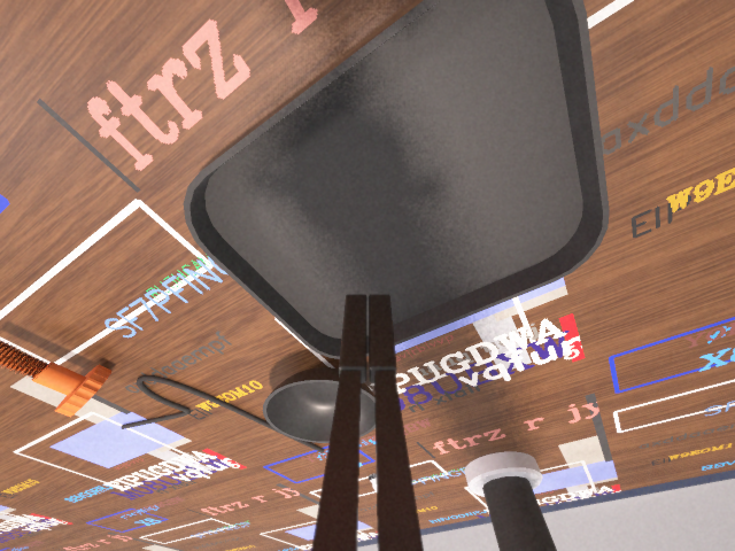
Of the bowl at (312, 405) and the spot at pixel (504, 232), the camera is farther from the bowl at (312, 405).
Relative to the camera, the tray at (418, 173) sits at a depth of 0.15 m.
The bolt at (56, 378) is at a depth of 0.22 m.
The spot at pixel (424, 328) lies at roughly 0.20 m from the camera.
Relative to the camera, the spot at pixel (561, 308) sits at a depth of 0.21 m.
